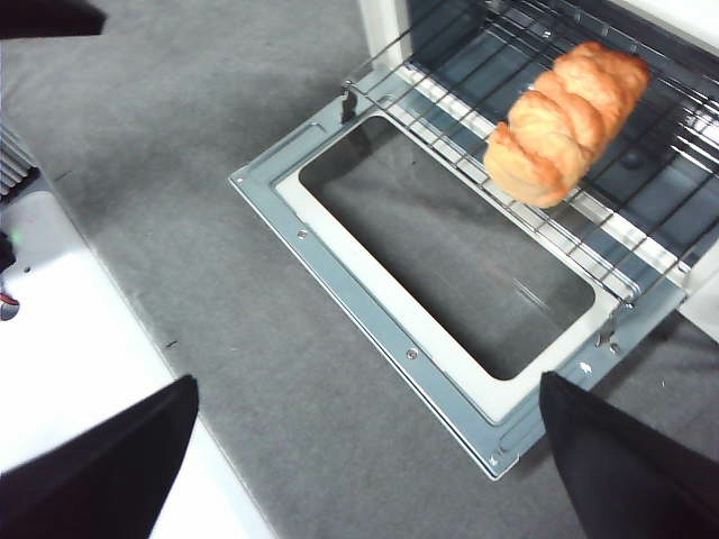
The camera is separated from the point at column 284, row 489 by 337 millimeters.
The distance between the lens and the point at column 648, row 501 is 81 millimeters.
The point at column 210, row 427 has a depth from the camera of 363 millimeters.
